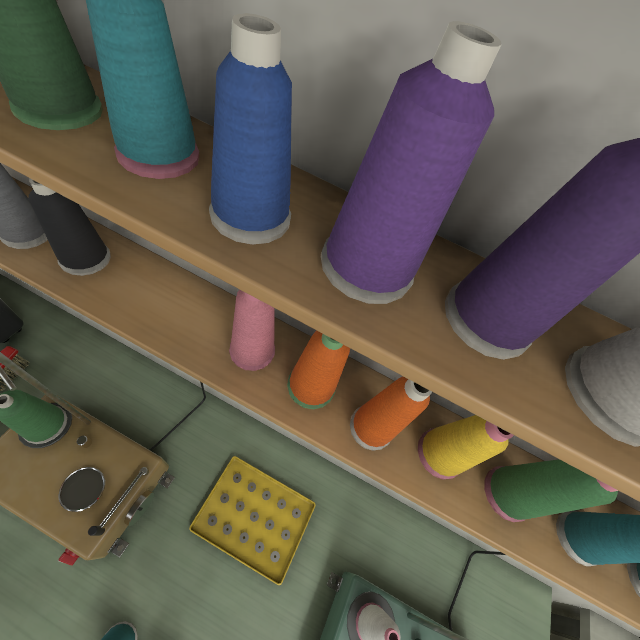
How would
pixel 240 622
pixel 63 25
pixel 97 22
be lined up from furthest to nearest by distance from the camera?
pixel 240 622 > pixel 63 25 > pixel 97 22

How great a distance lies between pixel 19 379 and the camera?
0.873 meters

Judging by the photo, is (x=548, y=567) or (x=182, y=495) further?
(x=182, y=495)

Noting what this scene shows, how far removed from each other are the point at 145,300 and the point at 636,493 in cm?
51.5

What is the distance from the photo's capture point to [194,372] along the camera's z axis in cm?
42.1

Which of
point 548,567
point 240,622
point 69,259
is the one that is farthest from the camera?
point 240,622

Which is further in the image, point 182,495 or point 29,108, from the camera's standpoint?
point 182,495

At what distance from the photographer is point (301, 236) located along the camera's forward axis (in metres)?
0.245

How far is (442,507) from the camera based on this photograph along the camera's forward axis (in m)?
0.393

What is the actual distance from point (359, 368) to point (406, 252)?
0.974 feet

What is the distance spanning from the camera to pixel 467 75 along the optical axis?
0.133m

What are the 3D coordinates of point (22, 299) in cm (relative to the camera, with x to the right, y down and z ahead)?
(-87.3, -6.0, 98.8)

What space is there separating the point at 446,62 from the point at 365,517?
0.946 metres

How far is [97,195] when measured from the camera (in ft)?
0.748

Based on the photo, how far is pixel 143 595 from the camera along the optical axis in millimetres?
701

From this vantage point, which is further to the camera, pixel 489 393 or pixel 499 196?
pixel 499 196

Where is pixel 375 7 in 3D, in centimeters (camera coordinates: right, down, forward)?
(3.2, -17.8, 19.2)

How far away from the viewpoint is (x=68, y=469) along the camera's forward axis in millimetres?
708

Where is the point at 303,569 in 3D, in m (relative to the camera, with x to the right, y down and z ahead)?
(-0.038, 0.575, 0.776)

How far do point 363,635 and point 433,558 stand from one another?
29.0cm

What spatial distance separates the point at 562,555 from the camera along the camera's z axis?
390 millimetres

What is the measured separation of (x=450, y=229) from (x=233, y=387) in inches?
11.97

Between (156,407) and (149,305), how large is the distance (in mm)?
550
